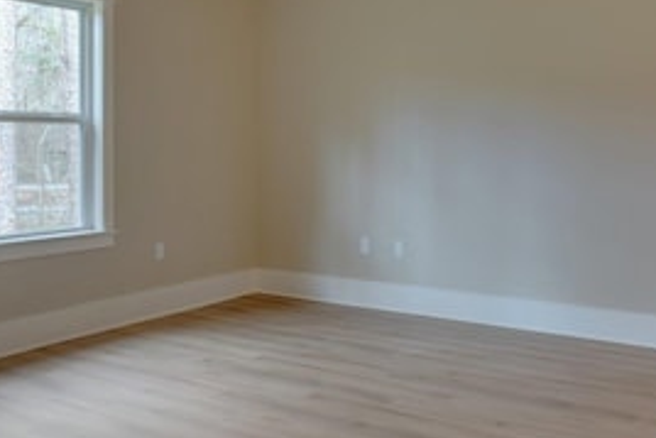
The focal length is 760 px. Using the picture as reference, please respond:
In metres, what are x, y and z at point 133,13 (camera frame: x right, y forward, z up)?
(-1.31, 5.01, 1.40)

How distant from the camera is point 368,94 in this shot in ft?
18.1

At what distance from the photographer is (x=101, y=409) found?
358cm

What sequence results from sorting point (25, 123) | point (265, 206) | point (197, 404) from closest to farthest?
point (197, 404) → point (25, 123) → point (265, 206)

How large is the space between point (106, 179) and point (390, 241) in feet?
6.60

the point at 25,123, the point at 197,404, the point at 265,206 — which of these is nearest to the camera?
the point at 197,404

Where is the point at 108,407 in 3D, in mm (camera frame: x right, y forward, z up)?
(-1004, 3610, -849)

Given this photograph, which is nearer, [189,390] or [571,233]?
[189,390]

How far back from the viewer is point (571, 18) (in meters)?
4.63

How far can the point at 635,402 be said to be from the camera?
3.62 meters

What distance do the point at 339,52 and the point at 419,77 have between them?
2.35 ft

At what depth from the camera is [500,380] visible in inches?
156

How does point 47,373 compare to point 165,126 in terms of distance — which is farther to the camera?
point 165,126

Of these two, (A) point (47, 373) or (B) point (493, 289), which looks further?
(B) point (493, 289)

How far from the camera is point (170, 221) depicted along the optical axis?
17.9ft

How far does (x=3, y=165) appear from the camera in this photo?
450 centimetres

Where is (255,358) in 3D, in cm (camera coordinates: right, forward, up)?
(-40, 437, -76)

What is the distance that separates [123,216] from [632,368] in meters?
3.26

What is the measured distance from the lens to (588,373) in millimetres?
4057

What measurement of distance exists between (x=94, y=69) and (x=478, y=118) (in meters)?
2.55

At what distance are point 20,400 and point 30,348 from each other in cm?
92

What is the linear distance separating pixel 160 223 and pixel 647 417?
11.0ft

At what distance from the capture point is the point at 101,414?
3.52 m
